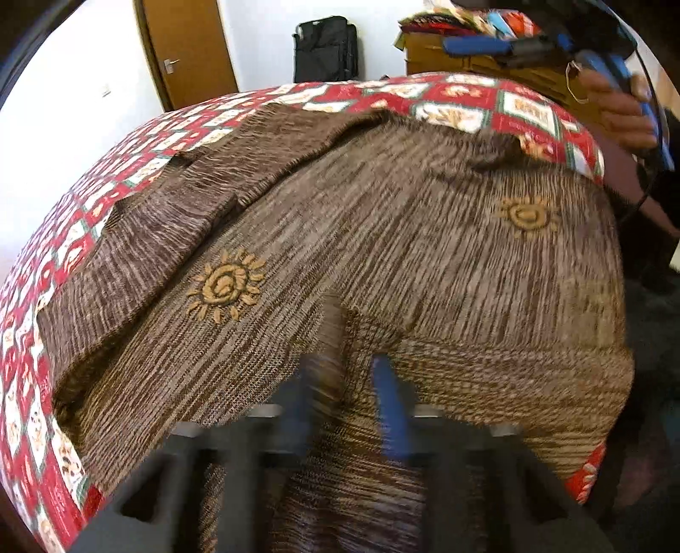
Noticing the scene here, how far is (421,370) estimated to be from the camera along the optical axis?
118 millimetres

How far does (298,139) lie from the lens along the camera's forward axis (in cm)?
25.0

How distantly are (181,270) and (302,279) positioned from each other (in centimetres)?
9.4

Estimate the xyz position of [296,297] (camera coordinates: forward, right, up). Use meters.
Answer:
(0.145, -0.026, -0.002)

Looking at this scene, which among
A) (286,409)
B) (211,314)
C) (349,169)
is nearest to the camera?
(286,409)

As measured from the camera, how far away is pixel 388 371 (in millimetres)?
105

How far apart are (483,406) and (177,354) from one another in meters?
0.164

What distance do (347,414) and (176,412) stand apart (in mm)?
91

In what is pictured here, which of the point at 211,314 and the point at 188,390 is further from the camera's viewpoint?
the point at 211,314

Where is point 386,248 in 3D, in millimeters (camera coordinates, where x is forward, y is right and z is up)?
(159, 27, 28)

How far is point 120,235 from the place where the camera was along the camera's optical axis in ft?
0.643

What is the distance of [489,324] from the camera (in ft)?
0.406

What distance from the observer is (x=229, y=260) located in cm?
16.4

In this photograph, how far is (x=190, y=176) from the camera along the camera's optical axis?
24.7 cm

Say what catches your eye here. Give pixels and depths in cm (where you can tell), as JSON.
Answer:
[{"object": "red patchwork bedspread", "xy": [459, 101], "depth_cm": 24.3}, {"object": "brown door", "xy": [186, 46]}, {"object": "brown knitted sweater", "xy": [382, 238], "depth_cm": 16.3}, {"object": "black bag", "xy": [324, 46]}, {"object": "cluttered wooden dresser", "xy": [472, 59]}]

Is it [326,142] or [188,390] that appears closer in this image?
[188,390]

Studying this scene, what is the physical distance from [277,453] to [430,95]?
1.304 ft

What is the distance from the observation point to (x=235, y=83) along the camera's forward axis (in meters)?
1.909
